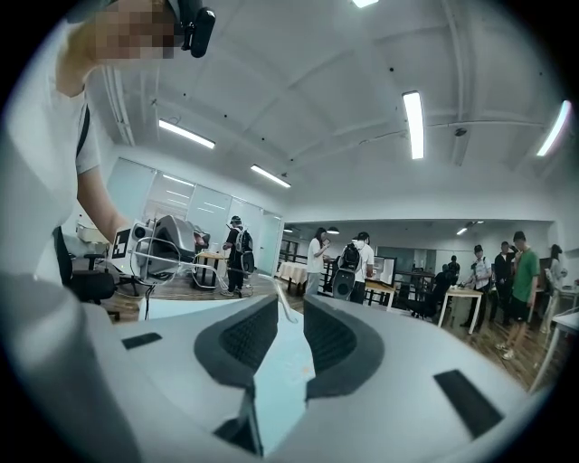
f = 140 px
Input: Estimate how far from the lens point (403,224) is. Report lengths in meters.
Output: Maybe 4.46 meters.
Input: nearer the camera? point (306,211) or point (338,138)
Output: point (338,138)
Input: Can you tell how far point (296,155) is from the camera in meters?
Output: Roughly 3.60 meters.
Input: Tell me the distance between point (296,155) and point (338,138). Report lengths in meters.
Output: That's roughly 1.29 meters.
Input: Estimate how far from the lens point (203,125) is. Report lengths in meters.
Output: About 2.63 meters from the camera.
